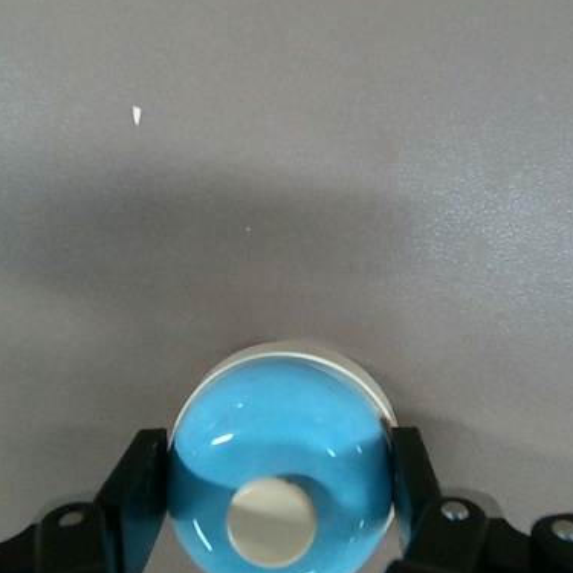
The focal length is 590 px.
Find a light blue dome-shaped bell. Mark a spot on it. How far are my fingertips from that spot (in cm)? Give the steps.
Where the fingertips would meet: pixel (277, 454), depth ≈ 16.4 cm
Light blue dome-shaped bell: pixel (280, 469), depth ≈ 13.2 cm
Ahead = object depth − fingertip depth = 13.2 − 16.4 = -3.2 cm
Right of the fingertips ≈ 0.3 cm
Down from the fingertips ≈ -0.8 cm
Distance = √(ahead² + right² + down²) = √((-3.2)² + 0.3² + (-0.8)²) = 3.3 cm
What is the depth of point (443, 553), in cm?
9.9
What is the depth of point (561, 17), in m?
0.16
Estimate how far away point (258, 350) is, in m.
0.16
